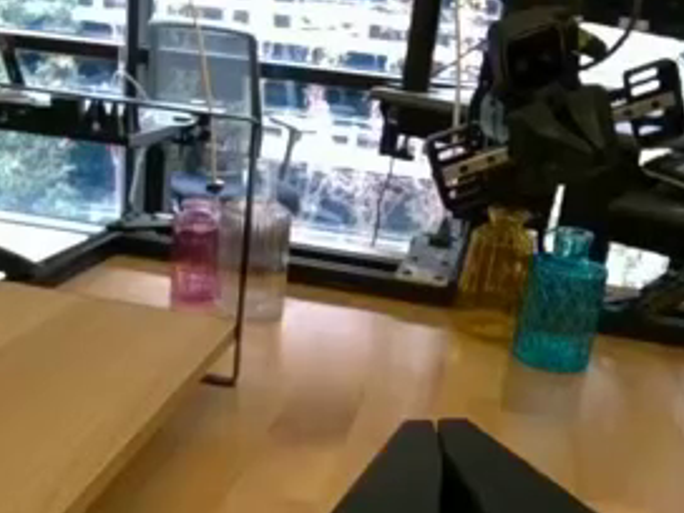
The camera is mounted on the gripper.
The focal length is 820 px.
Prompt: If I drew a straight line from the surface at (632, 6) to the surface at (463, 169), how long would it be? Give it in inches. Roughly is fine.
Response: Around 22 in, point to point.

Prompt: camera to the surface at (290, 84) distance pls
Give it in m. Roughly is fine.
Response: Roughly 3.31 m.

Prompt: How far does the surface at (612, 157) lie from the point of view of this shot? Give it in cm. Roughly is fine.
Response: Its depth is about 53 cm.

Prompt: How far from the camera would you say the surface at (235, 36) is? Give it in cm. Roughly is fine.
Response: Depth: 322 cm.

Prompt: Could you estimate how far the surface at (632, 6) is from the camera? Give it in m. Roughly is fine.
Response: Approximately 1.01 m.

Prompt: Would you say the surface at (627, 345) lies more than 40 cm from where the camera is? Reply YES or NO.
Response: YES.

